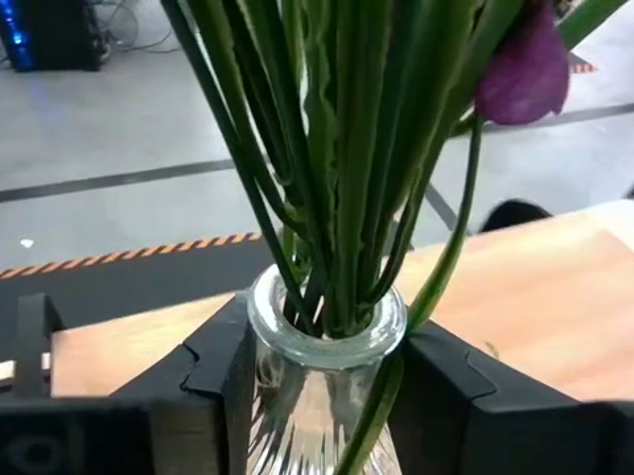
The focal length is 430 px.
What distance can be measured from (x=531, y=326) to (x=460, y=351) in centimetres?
19.3

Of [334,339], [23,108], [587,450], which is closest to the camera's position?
[587,450]

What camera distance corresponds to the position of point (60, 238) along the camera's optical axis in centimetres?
150.8

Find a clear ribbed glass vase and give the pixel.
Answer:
(326, 346)

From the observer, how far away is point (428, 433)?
74 millimetres

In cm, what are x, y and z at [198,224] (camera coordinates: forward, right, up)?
(163.0, -46.2, 4.9)

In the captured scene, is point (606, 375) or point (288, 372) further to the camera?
point (606, 375)

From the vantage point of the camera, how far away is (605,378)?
0.226m

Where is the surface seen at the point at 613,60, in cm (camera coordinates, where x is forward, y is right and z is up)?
(295.9, 193.2, 116.4)

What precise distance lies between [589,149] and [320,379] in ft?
8.519

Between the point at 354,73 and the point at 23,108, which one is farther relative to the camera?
the point at 23,108

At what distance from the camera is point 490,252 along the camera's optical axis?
0.917 ft

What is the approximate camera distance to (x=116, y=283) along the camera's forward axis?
54.96 inches

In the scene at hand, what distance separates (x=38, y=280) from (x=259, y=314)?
1.589 meters

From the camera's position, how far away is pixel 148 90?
225.7 centimetres

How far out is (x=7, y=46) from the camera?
2151 mm

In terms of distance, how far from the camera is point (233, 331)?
0.081 metres

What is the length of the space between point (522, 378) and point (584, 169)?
2.424 meters
